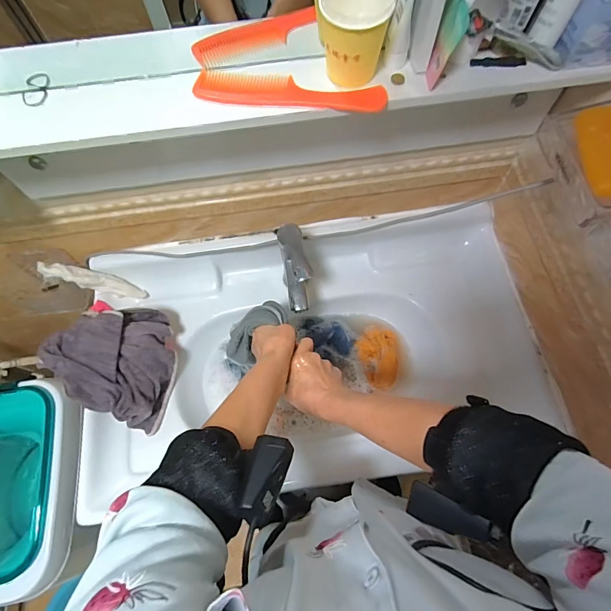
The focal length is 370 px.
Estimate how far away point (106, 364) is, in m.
0.600
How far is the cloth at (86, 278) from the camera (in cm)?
72.7
